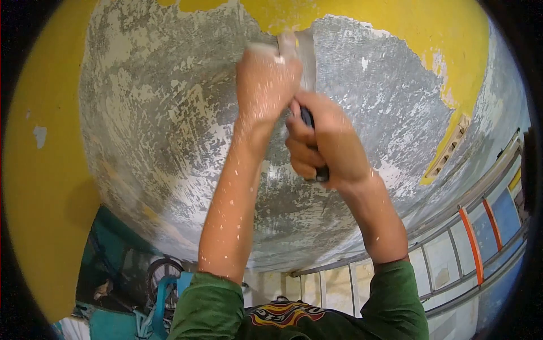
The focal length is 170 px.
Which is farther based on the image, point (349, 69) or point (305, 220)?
point (305, 220)

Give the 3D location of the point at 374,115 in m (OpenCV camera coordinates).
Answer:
(0.197, -0.104, 0.272)

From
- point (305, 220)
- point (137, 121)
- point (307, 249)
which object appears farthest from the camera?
point (307, 249)

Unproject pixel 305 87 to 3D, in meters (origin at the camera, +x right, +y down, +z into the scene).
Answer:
(0.043, -0.101, 0.190)

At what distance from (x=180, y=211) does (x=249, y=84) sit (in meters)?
0.56

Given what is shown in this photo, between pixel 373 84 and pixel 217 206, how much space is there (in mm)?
303

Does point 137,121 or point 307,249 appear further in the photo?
point 307,249

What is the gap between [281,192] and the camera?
0.46 metres

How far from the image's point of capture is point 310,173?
0.18m

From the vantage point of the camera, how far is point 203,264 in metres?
0.21

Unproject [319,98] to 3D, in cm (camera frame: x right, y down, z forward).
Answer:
(5.2, -7.6, 16.6)

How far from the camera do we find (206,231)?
0.21 meters

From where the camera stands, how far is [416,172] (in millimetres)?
382

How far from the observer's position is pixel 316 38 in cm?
18.5

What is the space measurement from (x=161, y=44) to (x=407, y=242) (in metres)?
0.53

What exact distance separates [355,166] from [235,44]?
22.4 centimetres

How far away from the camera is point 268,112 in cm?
16.5

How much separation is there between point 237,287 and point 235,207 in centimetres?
13.6

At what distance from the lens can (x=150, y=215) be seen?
0.64 meters

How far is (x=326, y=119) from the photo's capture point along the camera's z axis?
0.15 meters

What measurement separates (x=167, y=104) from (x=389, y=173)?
21.28 inches

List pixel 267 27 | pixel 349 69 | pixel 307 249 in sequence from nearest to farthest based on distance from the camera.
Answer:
pixel 267 27, pixel 349 69, pixel 307 249

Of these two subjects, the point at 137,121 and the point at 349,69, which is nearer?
the point at 349,69
